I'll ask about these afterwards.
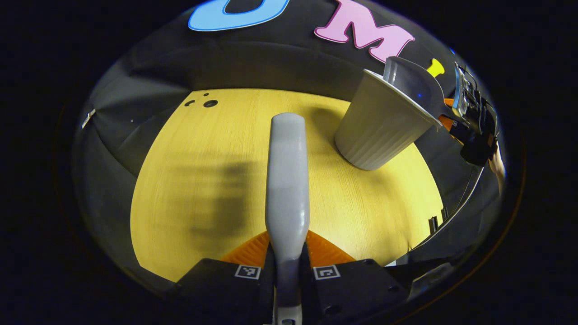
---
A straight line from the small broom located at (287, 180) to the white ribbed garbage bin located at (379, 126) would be 25.5 centimeters long.
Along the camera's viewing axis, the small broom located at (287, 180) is 11.0 centimeters out.
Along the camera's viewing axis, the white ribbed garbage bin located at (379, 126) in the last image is 24.6 centimeters out.
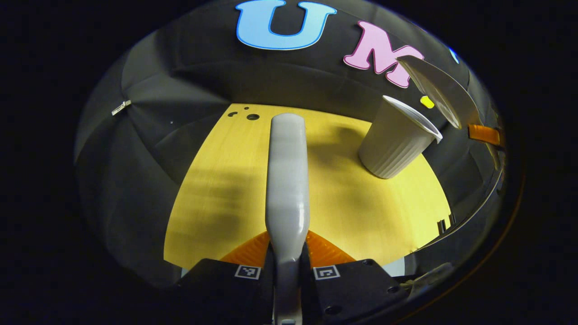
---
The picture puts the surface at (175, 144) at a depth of 49.6 centimeters.
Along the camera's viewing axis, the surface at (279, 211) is 9.9 centimeters out.
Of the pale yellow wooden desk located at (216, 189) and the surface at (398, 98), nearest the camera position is the pale yellow wooden desk located at (216, 189).
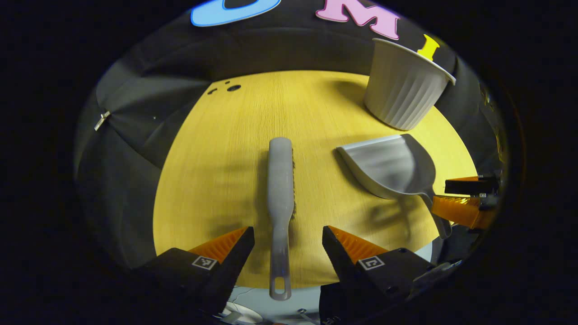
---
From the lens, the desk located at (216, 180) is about 25.3 centimeters away.
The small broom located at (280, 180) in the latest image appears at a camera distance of 17.5 centimeters.
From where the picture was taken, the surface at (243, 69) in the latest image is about 49.0 centimeters away.
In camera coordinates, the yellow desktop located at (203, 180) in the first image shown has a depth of 27.6 centimeters.
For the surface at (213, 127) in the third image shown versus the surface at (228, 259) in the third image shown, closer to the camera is the surface at (228, 259) in the third image shown.
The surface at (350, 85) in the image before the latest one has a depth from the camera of 51.2 centimeters.
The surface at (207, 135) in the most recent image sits 32.2 centimeters from the camera.
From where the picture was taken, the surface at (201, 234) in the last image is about 19.2 centimeters away.
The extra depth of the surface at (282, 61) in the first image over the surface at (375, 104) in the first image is 17.5 centimeters.
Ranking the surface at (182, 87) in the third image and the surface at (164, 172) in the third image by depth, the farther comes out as the surface at (182, 87) in the third image.
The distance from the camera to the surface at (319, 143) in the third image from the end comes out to 41.0 centimeters.
